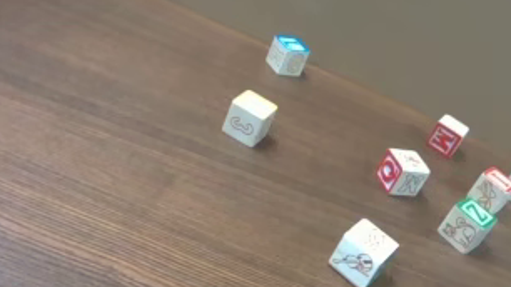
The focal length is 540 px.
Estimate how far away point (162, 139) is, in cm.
39.7
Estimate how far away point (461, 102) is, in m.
0.626
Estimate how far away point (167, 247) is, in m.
0.315
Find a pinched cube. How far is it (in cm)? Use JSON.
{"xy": [401, 171], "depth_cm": 45.2}
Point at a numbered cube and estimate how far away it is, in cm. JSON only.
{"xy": [368, 247], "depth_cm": 34.7}
